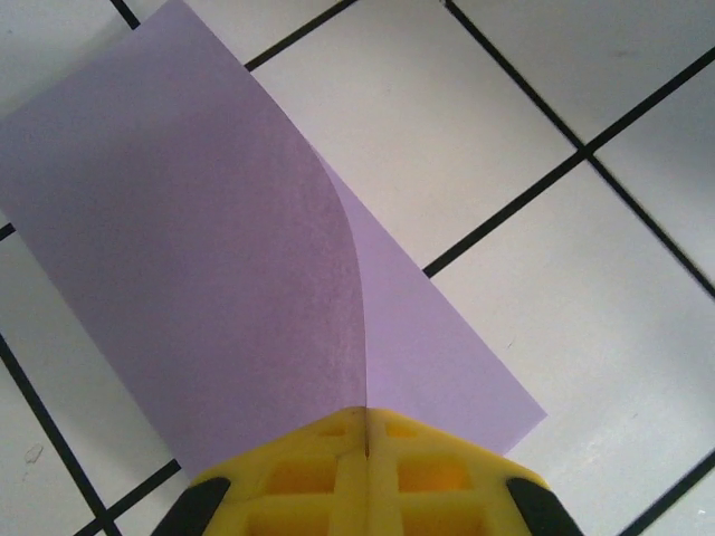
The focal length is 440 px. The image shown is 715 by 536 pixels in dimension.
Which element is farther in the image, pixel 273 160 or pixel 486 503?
pixel 273 160

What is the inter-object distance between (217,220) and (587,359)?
0.432 feet

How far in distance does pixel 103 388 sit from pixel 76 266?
0.04m

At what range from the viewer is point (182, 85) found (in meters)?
0.16

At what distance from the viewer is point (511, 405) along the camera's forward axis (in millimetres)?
140

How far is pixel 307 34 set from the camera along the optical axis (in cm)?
16.5

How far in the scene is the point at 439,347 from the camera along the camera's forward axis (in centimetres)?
14.4

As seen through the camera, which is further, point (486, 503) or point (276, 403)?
point (276, 403)

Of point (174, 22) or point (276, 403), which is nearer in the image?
point (276, 403)

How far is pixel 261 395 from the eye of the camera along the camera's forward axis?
0.14 meters

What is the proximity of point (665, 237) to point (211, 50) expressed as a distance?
175 millimetres

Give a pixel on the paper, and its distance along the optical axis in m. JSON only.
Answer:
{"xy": [447, 369], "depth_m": 0.143}

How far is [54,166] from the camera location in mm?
156

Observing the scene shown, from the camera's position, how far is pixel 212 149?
0.16 m

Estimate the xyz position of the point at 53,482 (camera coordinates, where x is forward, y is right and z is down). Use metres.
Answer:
(0.138, -0.095, 0.067)

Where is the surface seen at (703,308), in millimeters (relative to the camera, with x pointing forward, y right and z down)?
(145, 115, 13)

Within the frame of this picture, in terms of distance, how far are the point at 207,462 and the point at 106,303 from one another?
63mm

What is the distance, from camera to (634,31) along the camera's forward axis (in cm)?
16.3
